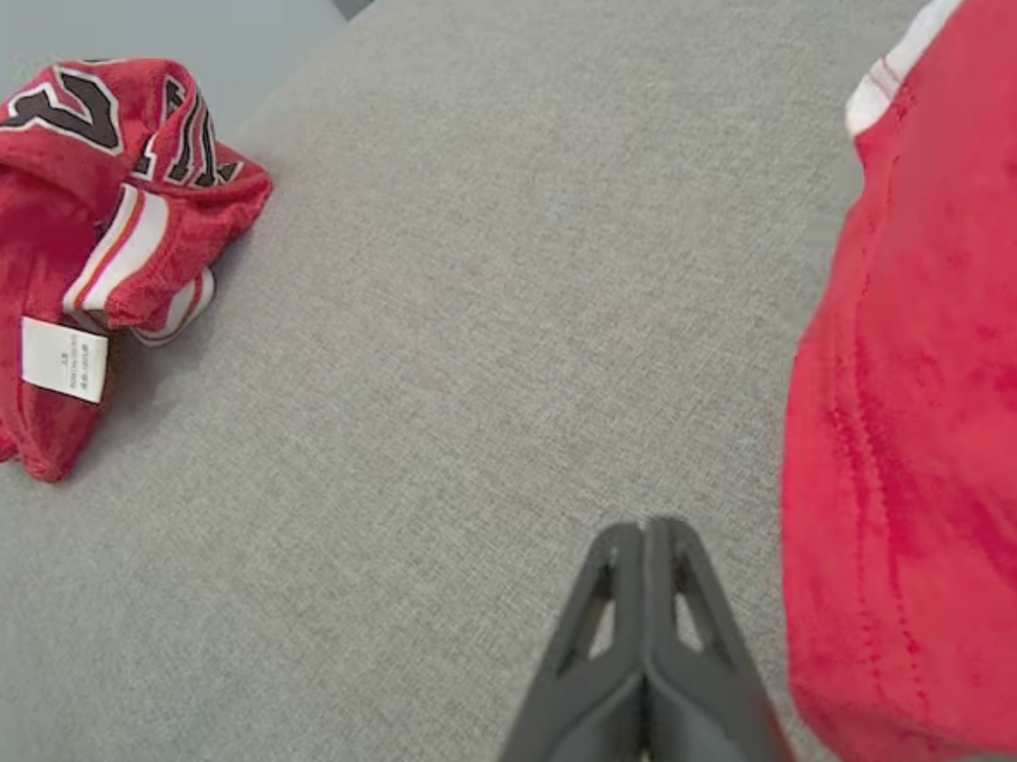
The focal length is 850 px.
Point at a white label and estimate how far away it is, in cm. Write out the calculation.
Position in the image: (67, 356)
Opposite edges: (22, 350), (106, 370)
Size in the image = sqrt((106 - 22)^2 + (370 - 350)^2) = 86 px
Physical size ≈ 3.3 cm
Depth = focal length * physical size / size in the image = 850 * 3.3 / 86 = 32.6 cm
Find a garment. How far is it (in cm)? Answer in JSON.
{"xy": [74, 202], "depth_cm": 34.1}
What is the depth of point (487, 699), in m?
0.206
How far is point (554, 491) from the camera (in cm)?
22.8
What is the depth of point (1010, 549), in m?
0.118
